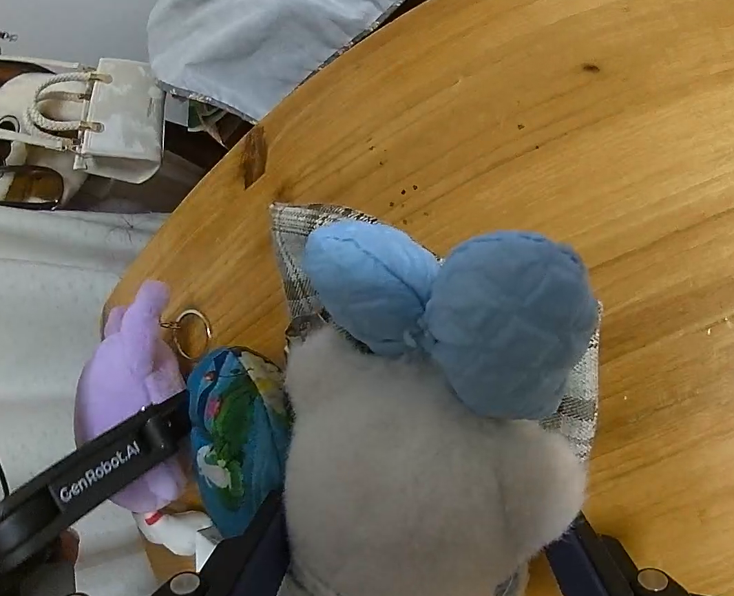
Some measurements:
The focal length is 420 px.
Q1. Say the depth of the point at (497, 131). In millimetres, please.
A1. 144 mm

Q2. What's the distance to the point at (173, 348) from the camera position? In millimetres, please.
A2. 242 mm

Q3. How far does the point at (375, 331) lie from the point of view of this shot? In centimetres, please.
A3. 8.4 cm

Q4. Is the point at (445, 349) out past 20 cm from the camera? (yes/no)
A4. no

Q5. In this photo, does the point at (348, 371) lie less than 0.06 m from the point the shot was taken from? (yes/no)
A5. no

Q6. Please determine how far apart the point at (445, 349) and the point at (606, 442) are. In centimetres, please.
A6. 7.5 cm

